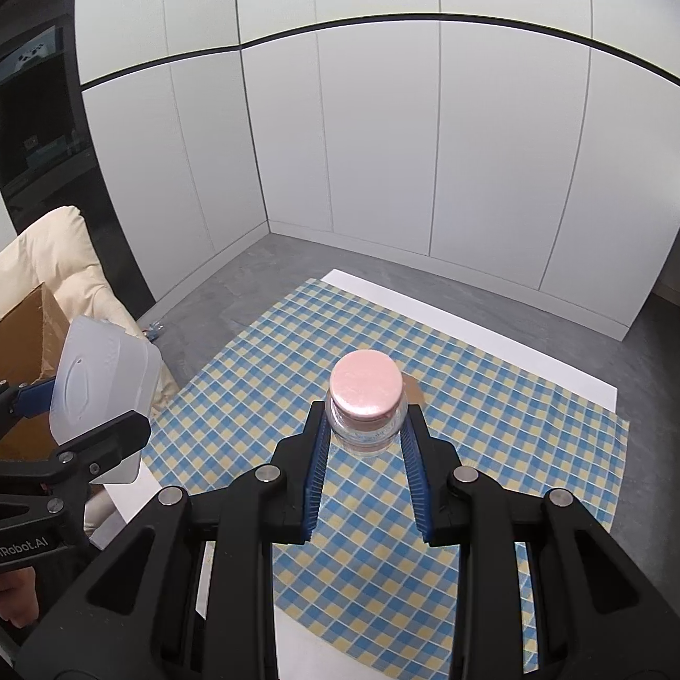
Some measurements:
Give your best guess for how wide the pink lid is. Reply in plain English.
It measures about 2 cm.
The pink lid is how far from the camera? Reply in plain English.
Its depth is about 9 cm.
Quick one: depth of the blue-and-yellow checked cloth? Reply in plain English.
About 25 cm.
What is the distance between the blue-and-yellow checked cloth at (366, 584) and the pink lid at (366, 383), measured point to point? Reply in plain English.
28 cm
